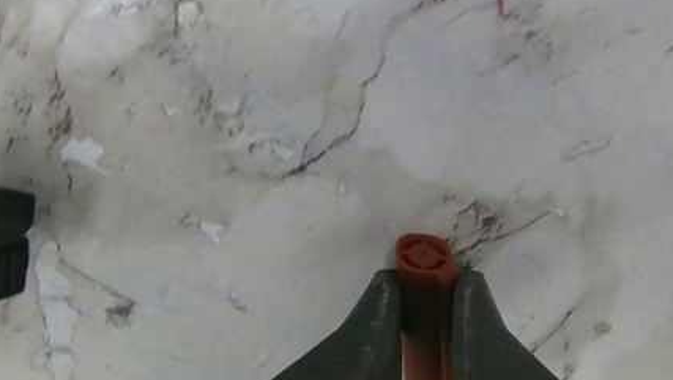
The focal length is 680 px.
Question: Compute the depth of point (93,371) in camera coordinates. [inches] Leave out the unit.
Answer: 6.5

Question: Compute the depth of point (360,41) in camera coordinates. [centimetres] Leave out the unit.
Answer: 12.8

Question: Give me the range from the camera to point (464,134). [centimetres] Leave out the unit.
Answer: 13.5

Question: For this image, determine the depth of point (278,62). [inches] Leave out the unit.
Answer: 5.2

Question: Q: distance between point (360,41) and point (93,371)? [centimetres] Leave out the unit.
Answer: 9.7

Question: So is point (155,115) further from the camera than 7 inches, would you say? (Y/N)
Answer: N

